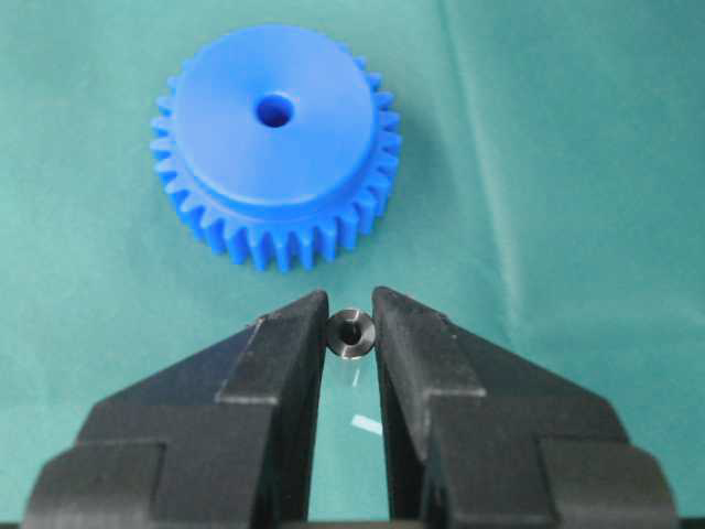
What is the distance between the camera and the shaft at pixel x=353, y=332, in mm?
Approximately 161 mm
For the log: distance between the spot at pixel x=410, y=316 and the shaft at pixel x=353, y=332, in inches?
Approximately 1.6 in
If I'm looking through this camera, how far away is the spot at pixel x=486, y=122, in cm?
Approximately 23.8 cm
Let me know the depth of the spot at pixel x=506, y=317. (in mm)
Approximately 221 mm
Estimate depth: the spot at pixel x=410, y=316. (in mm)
Approximately 122 mm
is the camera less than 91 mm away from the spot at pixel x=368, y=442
No
